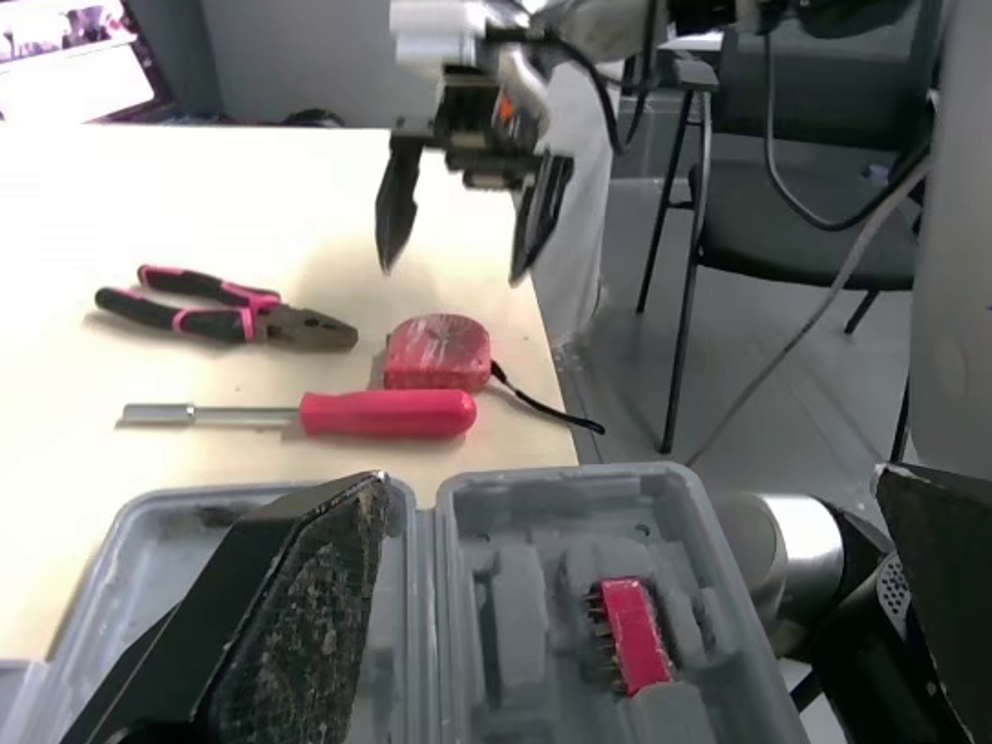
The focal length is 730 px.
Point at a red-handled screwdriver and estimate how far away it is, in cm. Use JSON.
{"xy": [373, 412], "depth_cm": 35.5}
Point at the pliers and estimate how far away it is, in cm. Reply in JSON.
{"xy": [256, 318], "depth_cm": 40.7}
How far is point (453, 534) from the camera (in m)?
0.290
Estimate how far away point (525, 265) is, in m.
0.404
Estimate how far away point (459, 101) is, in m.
0.361
